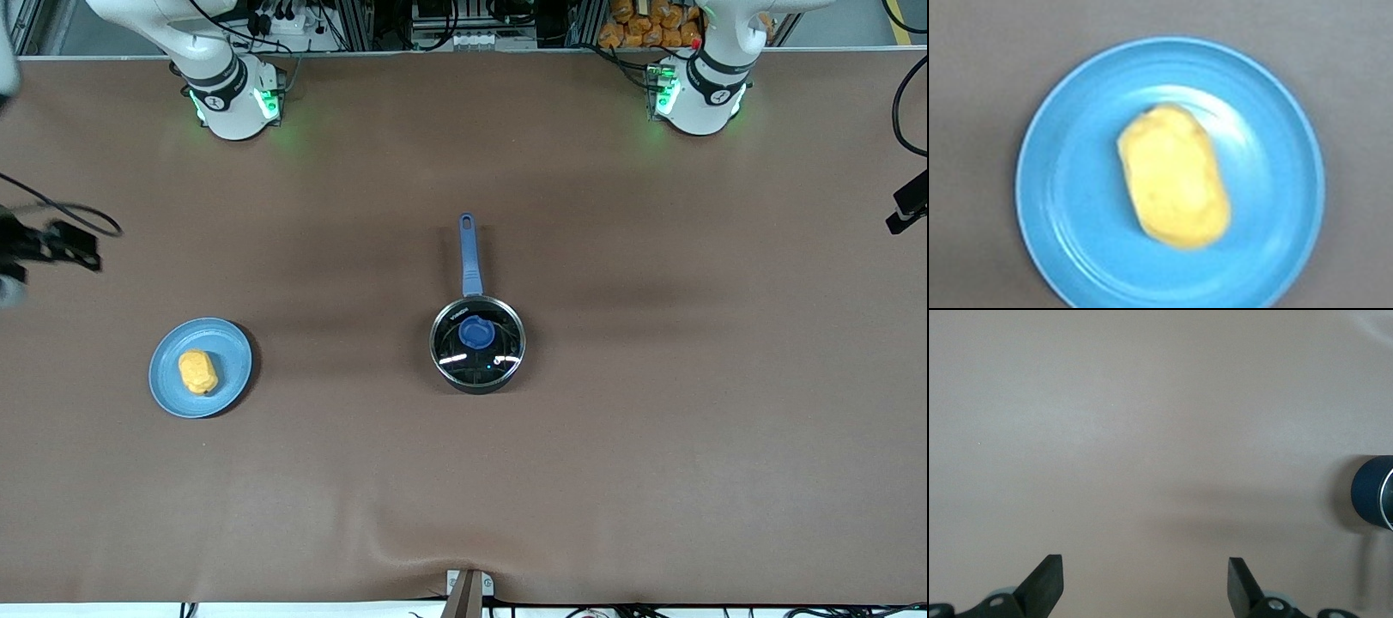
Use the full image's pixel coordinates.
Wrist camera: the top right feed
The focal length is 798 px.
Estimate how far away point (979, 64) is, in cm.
51.5
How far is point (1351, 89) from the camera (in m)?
0.52
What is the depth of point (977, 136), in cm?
52.5
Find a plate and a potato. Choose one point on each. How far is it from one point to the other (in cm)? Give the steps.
Plate: pixel (1270, 249), depth ~ 52.8 cm
Potato: pixel (1176, 177), depth ~ 48.0 cm
Difference in the image plane ~ 7.6 cm
Depth difference = 52.8 - 48.0 = 4.8 cm
Total distance = sqrt(difference in the image plane**2 + depth difference**2) = sqrt(7.6**2 + 4.8**2) = 9.0 cm
